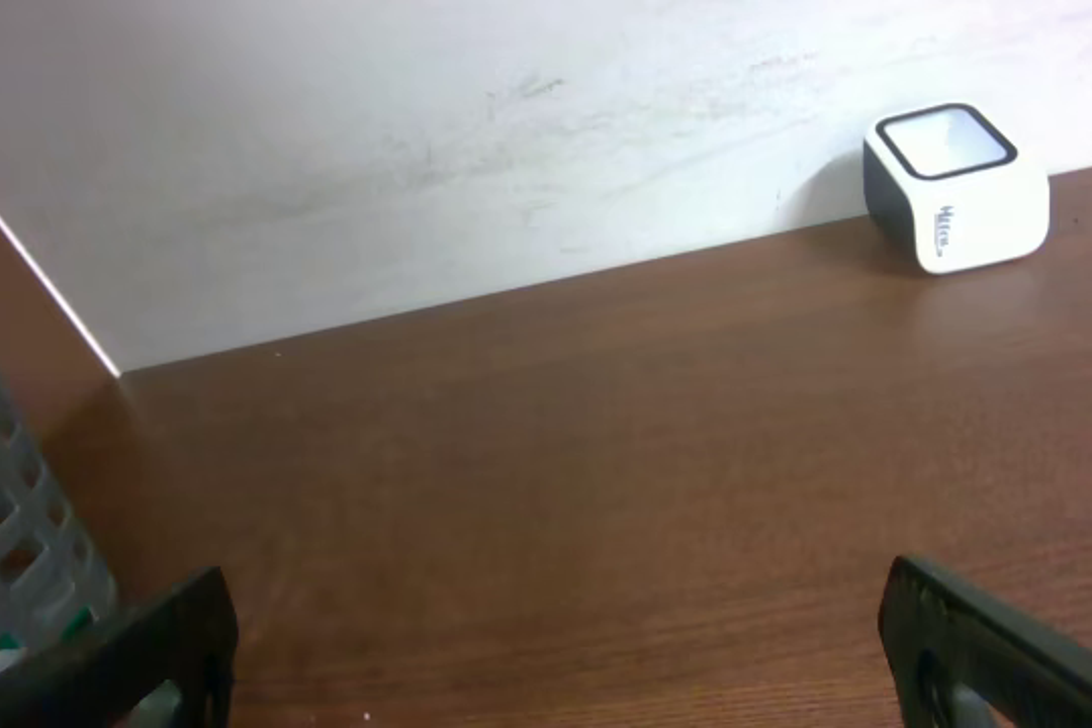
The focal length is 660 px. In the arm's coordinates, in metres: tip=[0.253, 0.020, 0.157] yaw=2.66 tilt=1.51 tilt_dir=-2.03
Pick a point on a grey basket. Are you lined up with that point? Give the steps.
Grey basket: pixel (15, 585)
Going straight down, the gripper lands: below the image
Error right in the image: about -0.245 m
Error up in the image: about 0.116 m
Image right, in the arm's axes = (cos(yaw), sin(yaw)) = (cos(2.66), sin(2.66)) = (-0.886, 0.463)
Image up, in the arm's axes = (-sin(yaw), cos(yaw)) = (-0.463, -0.886)
Move = error right * image right + error up * image up = -0.245 * (-0.886, 0.463) + 0.116 * (-0.463, -0.886) = (0.163, -0.216) m
Goal = tip + move = (0.253, 0.020) + (0.163, -0.216) = (0.416, -0.196) m
Distance to move = sqrt(0.163^2 + (-0.216)^2) = 0.271 m
Lined up (within 0.02 m)? 0.271 >= 0.02, so no
